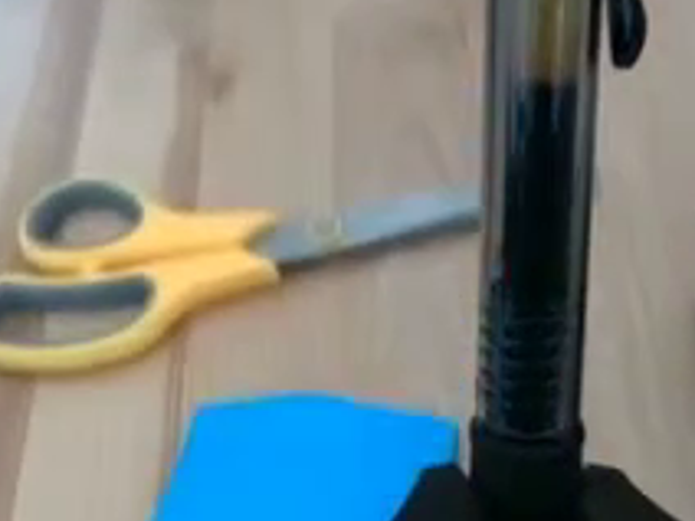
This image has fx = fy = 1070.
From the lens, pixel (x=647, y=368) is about 26.1 centimeters away.
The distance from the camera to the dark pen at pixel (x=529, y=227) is 8.7 centimeters.
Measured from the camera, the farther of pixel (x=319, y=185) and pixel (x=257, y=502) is pixel (x=319, y=185).
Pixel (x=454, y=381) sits 27.4 centimeters from the camera.
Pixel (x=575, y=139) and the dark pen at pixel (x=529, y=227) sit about 0.8 centimeters from each other.
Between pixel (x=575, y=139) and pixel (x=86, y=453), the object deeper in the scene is pixel (x=86, y=453).
